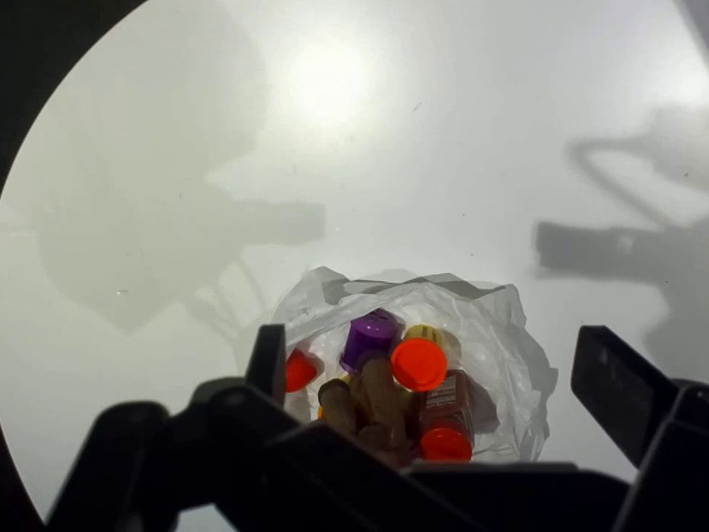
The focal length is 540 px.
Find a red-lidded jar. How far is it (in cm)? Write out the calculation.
Position in the image: (447, 434)
Endpoints: (419, 415), (472, 415)
Size in pixels = 472 - 419 = 53 px
Physical size: about 4.6 cm
Depth = focal length * physical size / size in pixels = 540 * 4.6 / 53 = 46.9 cm
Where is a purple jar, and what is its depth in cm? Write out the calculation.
Position in the image: (371, 335)
Endpoints: (348, 335), (390, 348)
Size in pixels = sqrt((390 - 348)^2 + (348 - 335)^2) = 44 px
Physical size: about 4.2 cm
Depth = focal length * physical size / size in pixels = 540 * 4.2 / 44 = 51.5 cm
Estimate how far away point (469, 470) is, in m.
0.10
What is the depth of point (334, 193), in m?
0.52
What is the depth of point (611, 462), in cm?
53.4
